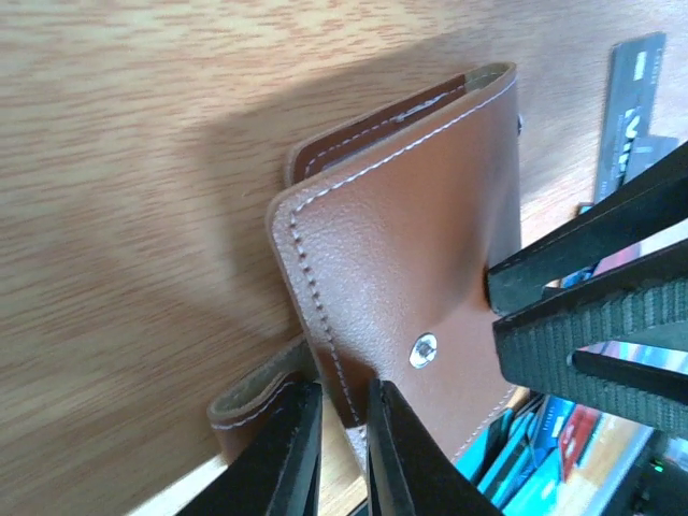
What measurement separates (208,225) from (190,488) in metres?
0.056

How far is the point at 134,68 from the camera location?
2.41 inches

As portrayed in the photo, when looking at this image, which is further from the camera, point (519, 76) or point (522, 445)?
point (522, 445)

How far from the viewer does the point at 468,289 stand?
112 millimetres

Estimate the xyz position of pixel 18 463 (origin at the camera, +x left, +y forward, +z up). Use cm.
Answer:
(5.0, 6.5, -3.3)

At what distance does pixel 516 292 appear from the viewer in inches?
4.61

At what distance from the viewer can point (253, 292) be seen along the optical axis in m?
0.085

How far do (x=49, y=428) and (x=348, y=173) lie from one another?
0.210 ft

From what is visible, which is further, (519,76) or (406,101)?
(519,76)

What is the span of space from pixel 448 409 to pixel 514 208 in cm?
6.0

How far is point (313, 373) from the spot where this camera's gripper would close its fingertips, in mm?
10

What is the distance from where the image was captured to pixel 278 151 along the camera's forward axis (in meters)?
0.080

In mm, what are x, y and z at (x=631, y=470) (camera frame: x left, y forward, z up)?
(-295, 423, -219)

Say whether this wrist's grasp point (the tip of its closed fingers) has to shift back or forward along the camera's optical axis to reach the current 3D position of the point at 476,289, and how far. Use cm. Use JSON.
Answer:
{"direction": "forward", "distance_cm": 1.9}

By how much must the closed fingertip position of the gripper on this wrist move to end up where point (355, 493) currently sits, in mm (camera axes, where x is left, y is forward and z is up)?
(-4, 31, -38)

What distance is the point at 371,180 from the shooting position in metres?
0.077

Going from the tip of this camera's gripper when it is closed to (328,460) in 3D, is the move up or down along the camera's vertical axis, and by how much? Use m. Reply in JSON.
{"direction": "down", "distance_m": 0.022}

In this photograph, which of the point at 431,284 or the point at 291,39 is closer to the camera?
the point at 291,39

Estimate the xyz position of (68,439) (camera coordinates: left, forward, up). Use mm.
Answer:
(45, 69, -30)

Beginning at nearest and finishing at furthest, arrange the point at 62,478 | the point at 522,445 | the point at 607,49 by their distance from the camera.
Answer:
the point at 62,478
the point at 607,49
the point at 522,445

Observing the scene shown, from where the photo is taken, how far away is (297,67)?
0.078 meters

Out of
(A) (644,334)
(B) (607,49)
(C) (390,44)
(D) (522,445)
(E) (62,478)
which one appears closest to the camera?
(E) (62,478)

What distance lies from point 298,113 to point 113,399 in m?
0.061

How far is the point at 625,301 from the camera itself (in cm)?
7.9

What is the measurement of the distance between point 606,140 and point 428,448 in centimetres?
16.9

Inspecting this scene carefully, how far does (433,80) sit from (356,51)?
0.084 feet

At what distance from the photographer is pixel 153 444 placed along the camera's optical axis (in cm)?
7.9
